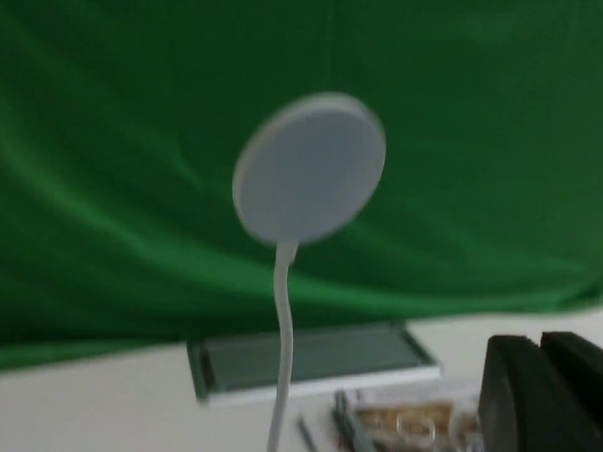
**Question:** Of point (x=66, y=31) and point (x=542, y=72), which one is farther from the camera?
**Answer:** point (x=542, y=72)

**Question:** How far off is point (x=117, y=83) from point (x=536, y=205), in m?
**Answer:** 0.545

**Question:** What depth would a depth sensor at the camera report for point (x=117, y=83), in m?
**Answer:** 0.584

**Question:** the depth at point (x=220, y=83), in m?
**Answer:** 0.604

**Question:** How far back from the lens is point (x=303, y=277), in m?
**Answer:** 0.704

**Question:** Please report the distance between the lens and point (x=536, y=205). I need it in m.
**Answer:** 0.760

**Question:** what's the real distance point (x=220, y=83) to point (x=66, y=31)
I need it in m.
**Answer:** 0.152

